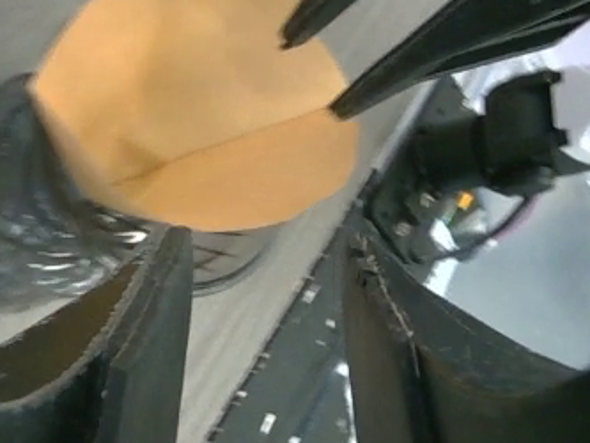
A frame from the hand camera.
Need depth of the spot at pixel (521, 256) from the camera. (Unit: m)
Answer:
0.729 meters.
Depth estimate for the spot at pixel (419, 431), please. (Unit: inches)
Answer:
2.9 inches.
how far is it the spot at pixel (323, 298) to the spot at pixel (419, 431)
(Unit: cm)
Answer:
44.6 centimeters.
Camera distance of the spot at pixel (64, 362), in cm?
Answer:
7.8 centimeters.
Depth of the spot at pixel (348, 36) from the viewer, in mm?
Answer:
582 millimeters.
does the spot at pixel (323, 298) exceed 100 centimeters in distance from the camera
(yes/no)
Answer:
No.
